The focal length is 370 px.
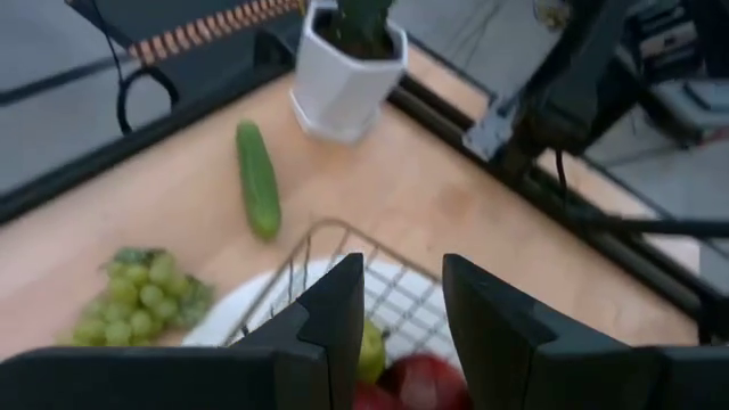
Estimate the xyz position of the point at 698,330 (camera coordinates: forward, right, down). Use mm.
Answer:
(531, 482, 178)

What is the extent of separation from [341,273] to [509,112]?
623mm

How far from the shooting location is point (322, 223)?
0.44m

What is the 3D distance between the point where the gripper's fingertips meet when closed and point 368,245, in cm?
34.4

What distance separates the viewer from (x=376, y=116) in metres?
0.58

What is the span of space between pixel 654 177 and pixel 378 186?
2.57 metres

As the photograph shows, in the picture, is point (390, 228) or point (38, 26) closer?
point (390, 228)

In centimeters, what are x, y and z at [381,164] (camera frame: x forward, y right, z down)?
(53.3, 1.9, -6.3)

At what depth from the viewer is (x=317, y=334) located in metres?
0.06

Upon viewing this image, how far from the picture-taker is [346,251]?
43.9 cm

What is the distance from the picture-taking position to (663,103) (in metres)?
0.80

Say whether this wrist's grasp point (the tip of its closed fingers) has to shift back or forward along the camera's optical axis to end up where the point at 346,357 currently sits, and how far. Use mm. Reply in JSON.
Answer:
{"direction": "back", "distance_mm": 32}

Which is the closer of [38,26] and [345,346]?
[345,346]

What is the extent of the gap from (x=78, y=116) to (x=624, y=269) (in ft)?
5.77

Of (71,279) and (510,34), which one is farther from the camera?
(510,34)

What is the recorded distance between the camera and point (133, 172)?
0.41 metres

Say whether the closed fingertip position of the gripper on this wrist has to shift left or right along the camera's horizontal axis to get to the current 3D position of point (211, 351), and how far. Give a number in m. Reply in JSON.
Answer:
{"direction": "left", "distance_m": 0.025}

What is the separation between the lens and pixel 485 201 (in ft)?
1.81

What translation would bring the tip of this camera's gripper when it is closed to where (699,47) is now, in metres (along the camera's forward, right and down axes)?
(0.118, 0.197, -0.120)

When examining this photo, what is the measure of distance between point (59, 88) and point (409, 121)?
1.55 meters

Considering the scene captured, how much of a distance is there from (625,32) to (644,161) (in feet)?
8.88

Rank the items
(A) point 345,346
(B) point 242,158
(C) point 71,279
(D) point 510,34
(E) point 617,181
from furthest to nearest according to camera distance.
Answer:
(D) point 510,34 → (E) point 617,181 → (B) point 242,158 → (C) point 71,279 → (A) point 345,346

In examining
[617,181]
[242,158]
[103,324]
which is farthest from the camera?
[617,181]

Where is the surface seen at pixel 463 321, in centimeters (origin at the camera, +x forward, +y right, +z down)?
(8.7, 2.3, 2.7)

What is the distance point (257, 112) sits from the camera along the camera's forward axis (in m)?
0.52

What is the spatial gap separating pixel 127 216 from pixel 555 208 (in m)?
0.57

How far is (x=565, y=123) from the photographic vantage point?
1.597 ft
